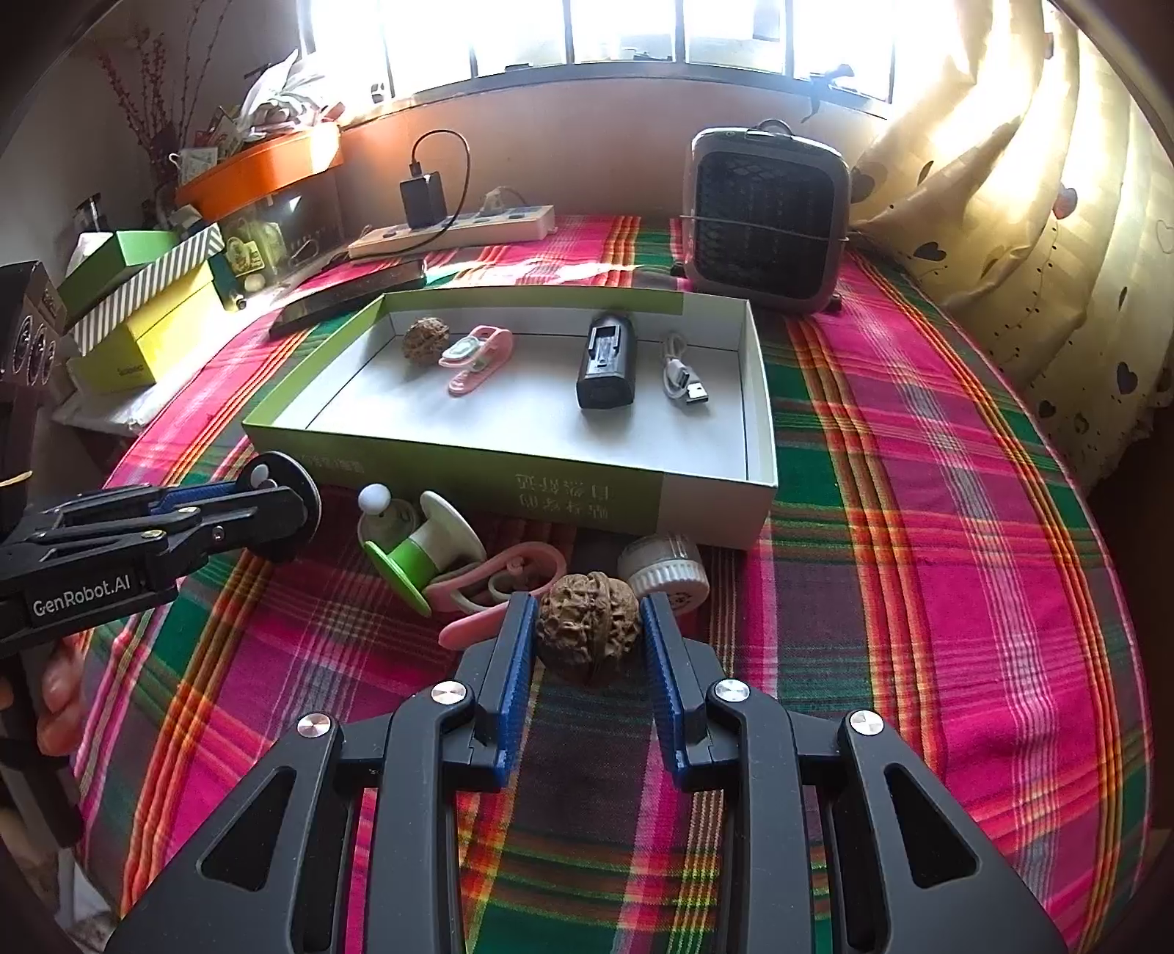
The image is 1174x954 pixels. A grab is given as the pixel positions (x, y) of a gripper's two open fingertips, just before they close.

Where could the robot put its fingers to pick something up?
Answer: [[565, 370], [656, 372]]

